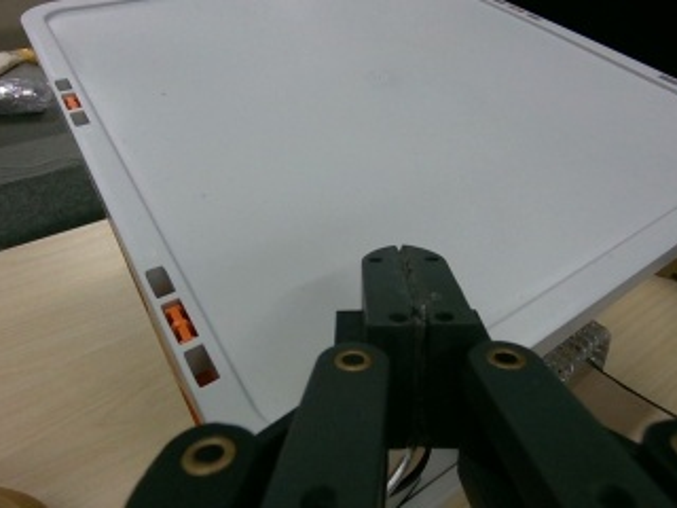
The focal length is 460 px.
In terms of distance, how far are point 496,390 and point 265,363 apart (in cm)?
5.5

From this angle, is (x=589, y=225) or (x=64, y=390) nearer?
(x=589, y=225)

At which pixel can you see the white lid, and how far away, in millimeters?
[392, 138], 167 millimeters

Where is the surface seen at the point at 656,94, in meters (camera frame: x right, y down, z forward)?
(0.143, -0.072, 0.198)

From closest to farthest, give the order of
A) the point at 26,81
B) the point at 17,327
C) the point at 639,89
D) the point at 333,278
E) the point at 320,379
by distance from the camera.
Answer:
1. the point at 320,379
2. the point at 333,278
3. the point at 639,89
4. the point at 17,327
5. the point at 26,81

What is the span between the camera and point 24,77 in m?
1.713

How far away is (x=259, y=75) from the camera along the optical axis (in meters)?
0.193

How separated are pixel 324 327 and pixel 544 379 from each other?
5.7 cm

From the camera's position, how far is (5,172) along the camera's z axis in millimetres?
1376

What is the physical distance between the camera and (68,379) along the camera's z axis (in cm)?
27.8

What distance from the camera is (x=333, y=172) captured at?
5.96 inches

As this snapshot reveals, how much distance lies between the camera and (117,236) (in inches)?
5.00

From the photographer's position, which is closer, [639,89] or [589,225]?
[589,225]

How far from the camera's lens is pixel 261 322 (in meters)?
0.109

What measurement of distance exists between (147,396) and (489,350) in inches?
10.00

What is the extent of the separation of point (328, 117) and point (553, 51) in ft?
0.430

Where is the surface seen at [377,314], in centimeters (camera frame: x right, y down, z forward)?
(0.7, 1.0, 7.8)

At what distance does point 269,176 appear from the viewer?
0.486 ft
